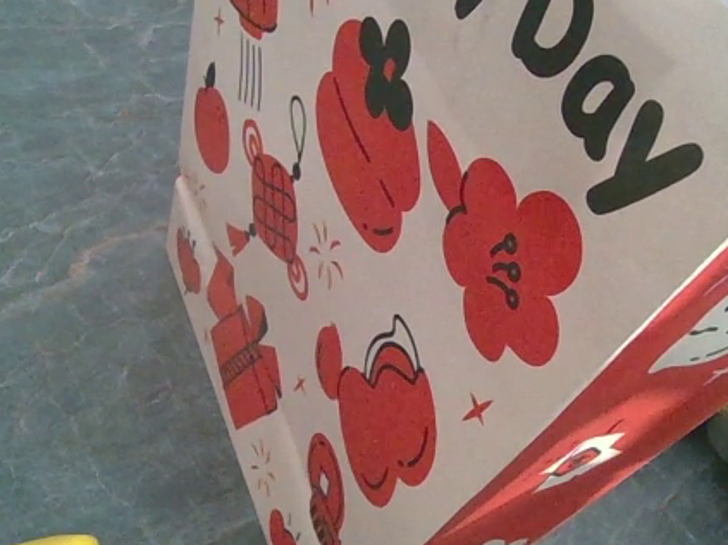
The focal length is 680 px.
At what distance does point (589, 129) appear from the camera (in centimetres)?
10.2

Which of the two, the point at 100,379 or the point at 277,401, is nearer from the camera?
the point at 277,401

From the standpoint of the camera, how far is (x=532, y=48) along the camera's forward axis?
111 mm

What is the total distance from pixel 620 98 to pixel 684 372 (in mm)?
96

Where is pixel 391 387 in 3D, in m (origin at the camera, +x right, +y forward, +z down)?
(0.007, 0.177, 0.030)

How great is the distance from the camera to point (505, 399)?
0.432 feet

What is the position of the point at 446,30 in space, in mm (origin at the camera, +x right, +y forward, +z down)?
(16, 134, -48)

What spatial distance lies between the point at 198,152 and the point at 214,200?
22 millimetres

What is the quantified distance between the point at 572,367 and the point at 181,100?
38.3 centimetres

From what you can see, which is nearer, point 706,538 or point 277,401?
point 277,401

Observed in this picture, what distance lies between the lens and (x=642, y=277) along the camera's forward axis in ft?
0.319

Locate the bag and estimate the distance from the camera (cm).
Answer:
(453, 231), 14.1 cm

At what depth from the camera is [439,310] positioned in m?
0.150

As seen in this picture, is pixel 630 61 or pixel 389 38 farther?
pixel 389 38

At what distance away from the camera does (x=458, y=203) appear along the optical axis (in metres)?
0.138

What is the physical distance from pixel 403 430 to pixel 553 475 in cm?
5.7

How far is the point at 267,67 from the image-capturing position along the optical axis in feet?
0.714

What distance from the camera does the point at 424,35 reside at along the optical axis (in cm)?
14.1
